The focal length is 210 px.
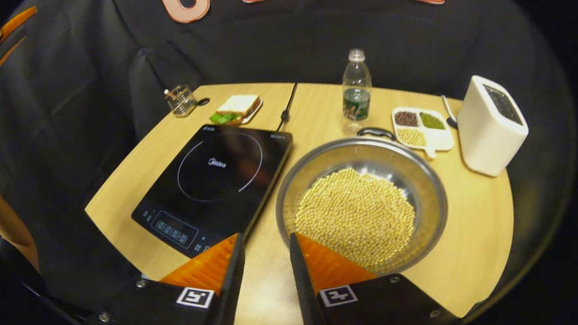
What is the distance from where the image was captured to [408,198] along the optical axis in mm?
309

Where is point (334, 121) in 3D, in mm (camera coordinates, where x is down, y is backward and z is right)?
(-122, -531, 124)

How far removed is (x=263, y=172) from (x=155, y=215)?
23.6cm

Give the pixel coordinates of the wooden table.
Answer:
[484,245]

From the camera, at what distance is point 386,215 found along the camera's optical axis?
0.303 m

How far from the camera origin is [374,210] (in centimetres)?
31.4

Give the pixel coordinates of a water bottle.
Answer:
(357,91)

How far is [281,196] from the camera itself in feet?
1.025

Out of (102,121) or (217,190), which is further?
(102,121)

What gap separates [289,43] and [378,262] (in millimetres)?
723

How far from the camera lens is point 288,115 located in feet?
1.777

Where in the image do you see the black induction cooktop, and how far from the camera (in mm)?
[215, 184], 367 mm

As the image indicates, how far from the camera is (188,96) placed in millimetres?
624

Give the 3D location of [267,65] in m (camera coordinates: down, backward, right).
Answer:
(-0.411, -0.685, -0.071)

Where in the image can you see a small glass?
(181, 101)

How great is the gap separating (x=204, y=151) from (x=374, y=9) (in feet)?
2.226

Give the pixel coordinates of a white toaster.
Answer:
[491, 126]

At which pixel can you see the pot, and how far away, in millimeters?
[362, 203], 326 millimeters

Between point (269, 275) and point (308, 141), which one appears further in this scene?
point (308, 141)

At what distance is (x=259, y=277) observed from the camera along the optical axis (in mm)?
284

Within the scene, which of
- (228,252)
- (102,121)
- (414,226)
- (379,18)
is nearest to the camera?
(228,252)

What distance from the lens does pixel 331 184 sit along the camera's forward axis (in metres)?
0.363

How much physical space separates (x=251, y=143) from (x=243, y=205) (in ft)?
0.533
